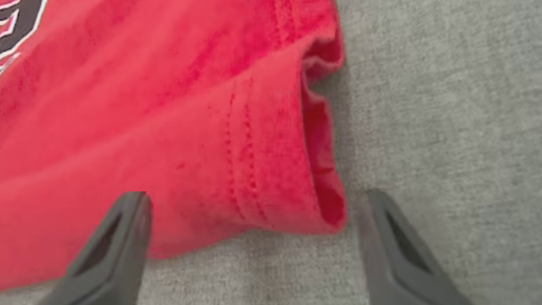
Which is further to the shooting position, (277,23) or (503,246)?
(277,23)

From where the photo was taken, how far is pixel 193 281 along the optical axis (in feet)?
0.458

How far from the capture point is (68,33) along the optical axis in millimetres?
200

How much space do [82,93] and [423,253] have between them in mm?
141

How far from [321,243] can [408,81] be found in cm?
4.7

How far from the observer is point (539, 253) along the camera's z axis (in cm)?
10.9

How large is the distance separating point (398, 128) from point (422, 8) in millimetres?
37

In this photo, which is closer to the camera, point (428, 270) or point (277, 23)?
point (428, 270)

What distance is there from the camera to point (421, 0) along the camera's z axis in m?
0.146

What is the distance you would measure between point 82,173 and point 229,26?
0.063 meters

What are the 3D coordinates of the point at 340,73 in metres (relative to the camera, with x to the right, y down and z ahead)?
(0.019, -0.022, 0.146)

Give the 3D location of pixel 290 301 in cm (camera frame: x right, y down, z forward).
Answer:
(0.5, 3.6, 12.6)

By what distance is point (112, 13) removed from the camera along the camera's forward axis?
0.647ft

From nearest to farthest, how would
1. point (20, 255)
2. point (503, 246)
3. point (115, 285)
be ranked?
point (115, 285) → point (503, 246) → point (20, 255)

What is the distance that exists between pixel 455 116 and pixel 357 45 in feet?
0.117

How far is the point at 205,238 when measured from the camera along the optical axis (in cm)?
13.8

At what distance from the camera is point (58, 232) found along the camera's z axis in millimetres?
147

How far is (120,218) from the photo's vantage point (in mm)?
98

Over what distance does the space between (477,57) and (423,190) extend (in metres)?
0.037

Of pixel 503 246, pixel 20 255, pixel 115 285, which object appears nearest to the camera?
pixel 115 285

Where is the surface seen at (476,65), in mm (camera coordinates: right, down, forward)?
(50, -21, 131)

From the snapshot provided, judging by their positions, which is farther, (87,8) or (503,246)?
(87,8)

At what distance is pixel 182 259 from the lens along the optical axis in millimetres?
144
